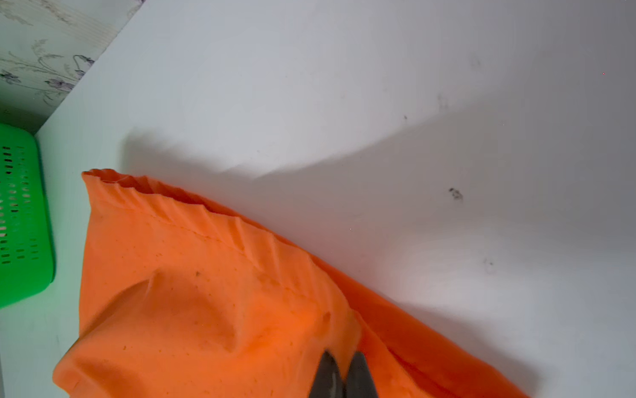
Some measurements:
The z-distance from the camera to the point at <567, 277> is 10.1 centimetres.
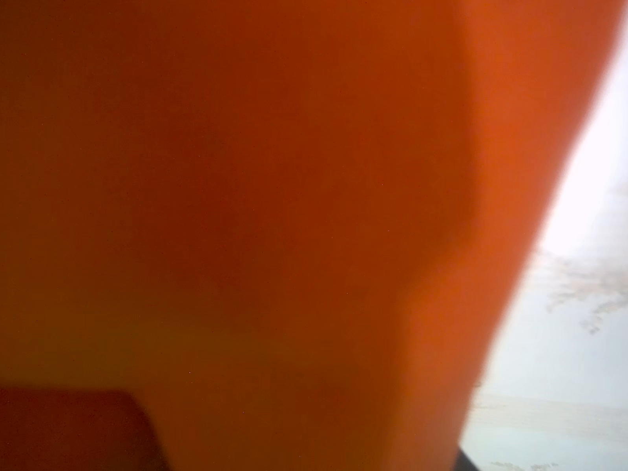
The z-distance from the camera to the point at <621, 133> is 6.9 centimetres.
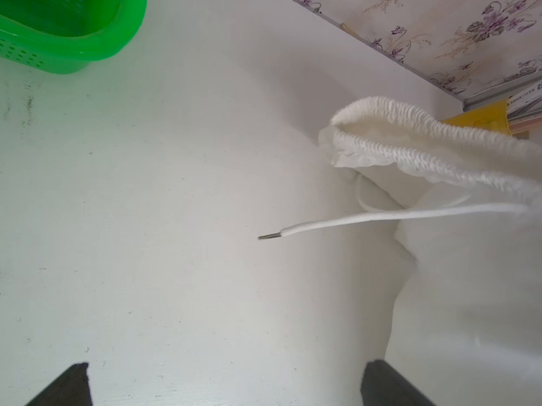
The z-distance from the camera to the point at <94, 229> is 25.4 centimetres.
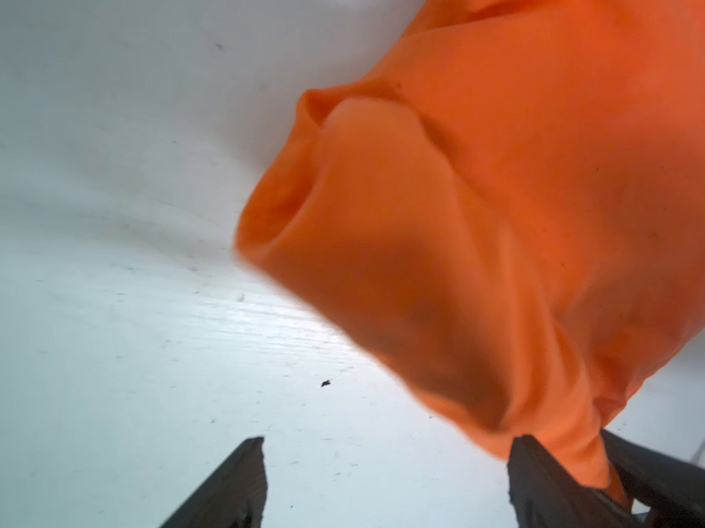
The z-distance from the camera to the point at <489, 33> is 12.5 centimetres.
